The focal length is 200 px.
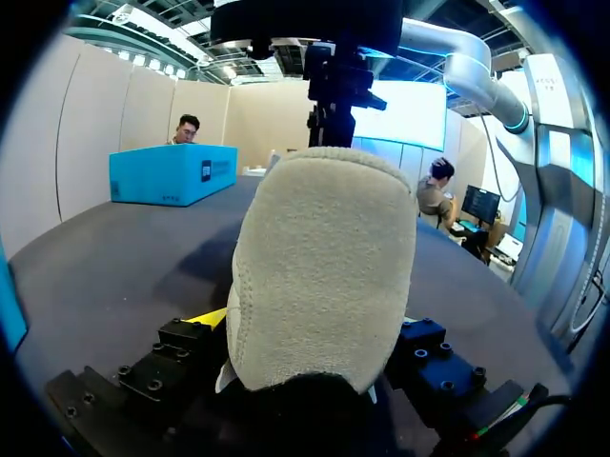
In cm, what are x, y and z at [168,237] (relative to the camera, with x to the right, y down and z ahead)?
(-20.0, 0.6, 25.2)

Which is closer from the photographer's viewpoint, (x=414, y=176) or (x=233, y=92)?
(x=414, y=176)

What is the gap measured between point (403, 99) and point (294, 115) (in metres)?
1.279

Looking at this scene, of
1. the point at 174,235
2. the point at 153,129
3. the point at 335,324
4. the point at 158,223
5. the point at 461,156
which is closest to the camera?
the point at 335,324

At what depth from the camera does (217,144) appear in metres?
2.351

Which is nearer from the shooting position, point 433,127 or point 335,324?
point 335,324

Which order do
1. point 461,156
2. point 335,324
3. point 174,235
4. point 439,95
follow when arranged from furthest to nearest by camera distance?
point 461,156, point 439,95, point 174,235, point 335,324

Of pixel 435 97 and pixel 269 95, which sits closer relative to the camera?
pixel 435 97

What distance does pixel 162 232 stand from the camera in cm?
26.1

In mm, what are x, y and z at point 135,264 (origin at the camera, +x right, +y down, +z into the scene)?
(-197, 36, 175)

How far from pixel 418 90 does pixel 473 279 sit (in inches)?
73.27

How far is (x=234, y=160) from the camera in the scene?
67.5cm

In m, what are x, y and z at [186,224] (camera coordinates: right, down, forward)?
(-0.200, -0.015, 0.304)

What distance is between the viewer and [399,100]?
4.593 ft

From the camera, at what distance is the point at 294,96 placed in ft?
6.642

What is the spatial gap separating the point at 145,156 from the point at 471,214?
294.4cm

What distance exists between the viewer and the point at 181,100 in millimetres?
1739

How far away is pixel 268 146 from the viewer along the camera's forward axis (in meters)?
2.294

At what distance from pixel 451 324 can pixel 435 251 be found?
0.209m

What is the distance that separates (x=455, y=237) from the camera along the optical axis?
5.263 ft

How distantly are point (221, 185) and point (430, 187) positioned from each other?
70.01 inches

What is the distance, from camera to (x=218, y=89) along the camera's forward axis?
79.20 inches

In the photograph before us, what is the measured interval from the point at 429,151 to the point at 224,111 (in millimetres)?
2560
